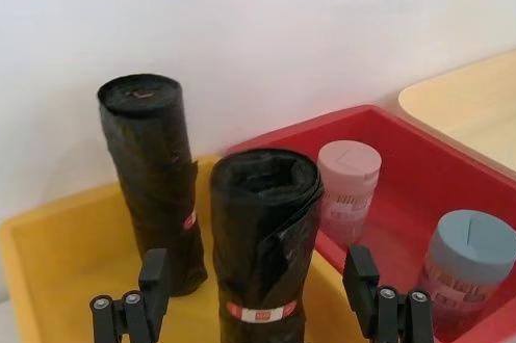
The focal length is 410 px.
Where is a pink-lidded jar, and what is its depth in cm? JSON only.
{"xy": [349, 164], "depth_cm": 32.5}
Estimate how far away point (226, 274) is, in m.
0.192
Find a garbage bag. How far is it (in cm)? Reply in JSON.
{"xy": [140, 107], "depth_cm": 21.6}
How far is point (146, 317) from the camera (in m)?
0.148
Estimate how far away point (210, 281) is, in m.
0.337
